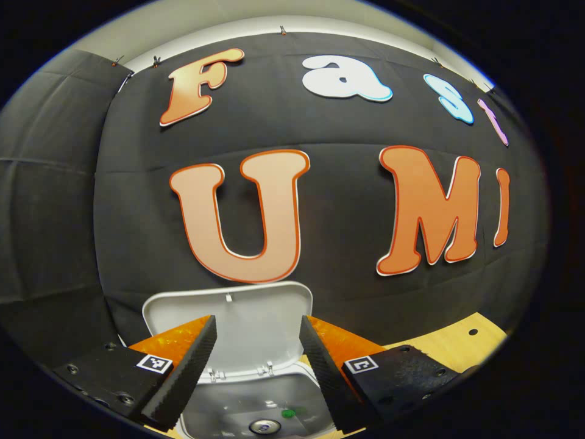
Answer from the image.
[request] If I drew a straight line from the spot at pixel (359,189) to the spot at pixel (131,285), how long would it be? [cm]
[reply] about 73.5 centimetres
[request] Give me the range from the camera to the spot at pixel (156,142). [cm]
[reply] about 45.8 centimetres
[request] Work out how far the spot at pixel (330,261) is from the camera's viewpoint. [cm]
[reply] about 47.6 centimetres
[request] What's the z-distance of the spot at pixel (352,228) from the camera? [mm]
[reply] about 463 millimetres
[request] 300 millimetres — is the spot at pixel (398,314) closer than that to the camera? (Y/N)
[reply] N
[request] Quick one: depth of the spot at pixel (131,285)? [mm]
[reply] about 425 millimetres
